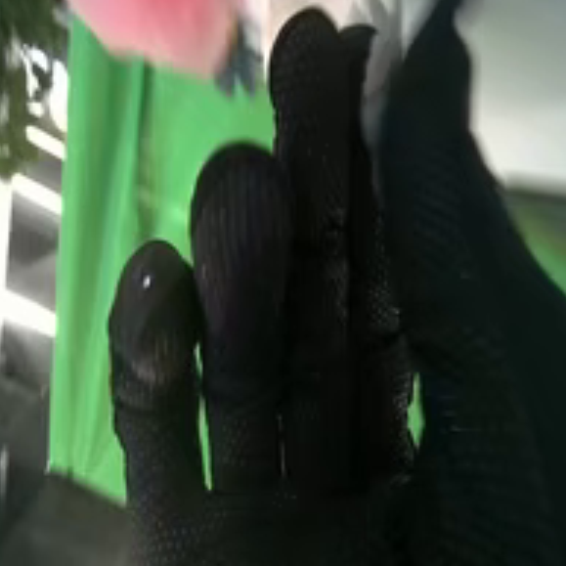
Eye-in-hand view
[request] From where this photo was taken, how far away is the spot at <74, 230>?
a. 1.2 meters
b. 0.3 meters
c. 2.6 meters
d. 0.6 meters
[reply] a
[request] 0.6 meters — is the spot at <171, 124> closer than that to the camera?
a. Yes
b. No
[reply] b
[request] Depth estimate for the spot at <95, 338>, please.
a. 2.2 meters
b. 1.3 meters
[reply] b
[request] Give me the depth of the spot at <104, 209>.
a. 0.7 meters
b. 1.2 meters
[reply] b
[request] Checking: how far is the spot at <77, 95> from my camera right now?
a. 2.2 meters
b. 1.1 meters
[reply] b
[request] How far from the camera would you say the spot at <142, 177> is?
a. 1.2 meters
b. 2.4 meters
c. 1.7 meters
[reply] a
